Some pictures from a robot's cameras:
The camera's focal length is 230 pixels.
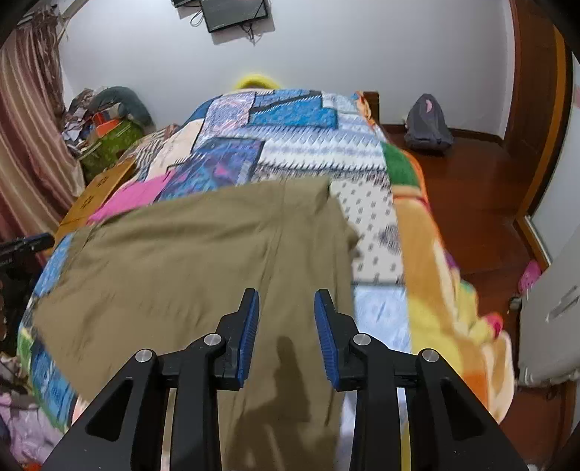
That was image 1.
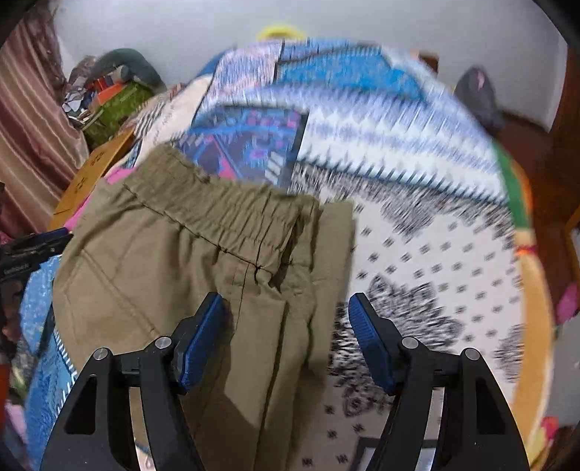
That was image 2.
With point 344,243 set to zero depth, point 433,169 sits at 0.033 m.
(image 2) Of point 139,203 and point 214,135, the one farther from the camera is point 214,135.
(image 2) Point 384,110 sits 0.212 m from the camera.
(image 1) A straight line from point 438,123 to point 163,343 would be 1.652 m long.
